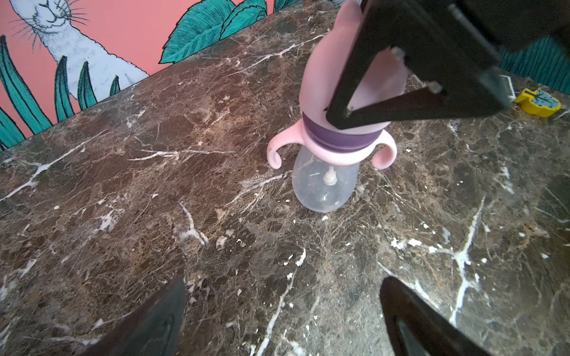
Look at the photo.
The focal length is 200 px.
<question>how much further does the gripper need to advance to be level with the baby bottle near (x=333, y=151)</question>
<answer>8.7 cm</answer>
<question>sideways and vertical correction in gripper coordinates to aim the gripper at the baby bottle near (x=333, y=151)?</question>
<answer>Right 4.2 cm, up 3.0 cm</answer>
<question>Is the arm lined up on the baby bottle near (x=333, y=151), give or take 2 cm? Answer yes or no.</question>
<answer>No</answer>
